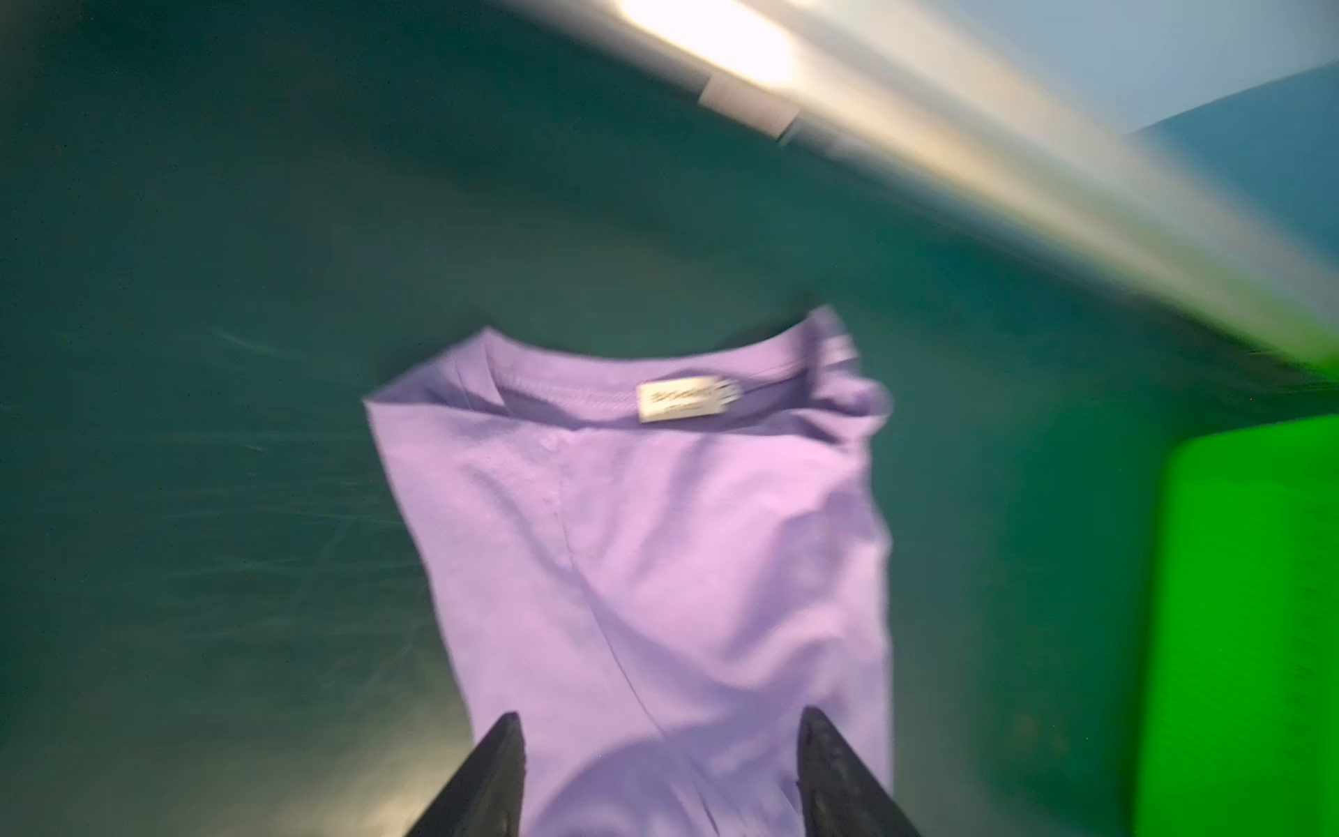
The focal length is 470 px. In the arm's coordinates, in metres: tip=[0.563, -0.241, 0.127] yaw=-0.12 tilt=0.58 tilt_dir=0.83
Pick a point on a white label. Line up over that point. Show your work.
White label: at (685, 396)
Going straight down, the gripper lands at: (567, 560)
Gap right in the image: about 0.053 m
Gap up in the image: about 0.064 m
Image right, in the arm's axes = (cos(yaw), sin(yaw)) = (cos(-0.12), sin(-0.12)) = (0.993, -0.120)
Image up, in the arm's axes = (-sin(yaw), cos(yaw)) = (0.120, 0.993)
Move = gap right * image right + gap up * image up = 0.053 * (0.993, -0.120) + 0.064 * (0.120, 0.993) = (0.060, 0.057) m
Target = tip + move = (0.563, -0.241) + (0.060, 0.057) = (0.623, -0.184) m
Distance to move = sqrt(0.060^2 + 0.057^2) = 0.083 m
Lined up before moving (within 0.02 m)? 0.083 >= 0.02, so no
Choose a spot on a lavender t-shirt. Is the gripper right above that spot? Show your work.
Lavender t-shirt: at (657, 565)
Going straight down, the gripper lands at: (567, 560)
Gap right in the image: about 0.039 m
Gap up in the image: about -0.005 m
Image right, in the arm's axes = (cos(yaw), sin(yaw)) = (cos(-0.12), sin(-0.12)) = (0.993, -0.120)
Image up, in the arm's axes = (-sin(yaw), cos(yaw)) = (0.120, 0.993)
Move = gap right * image right + gap up * image up = 0.039 * (0.993, -0.120) + (-0.005) * (0.120, 0.993) = (0.038, -0.010) m
Target = tip + move = (0.563, -0.241) + (0.038, -0.010) = (0.601, -0.251) m
Distance to move = sqrt(0.038^2 + (-0.010)^2) = 0.039 m
Lined up (within 0.02 m)? 0.039 >= 0.02, so no
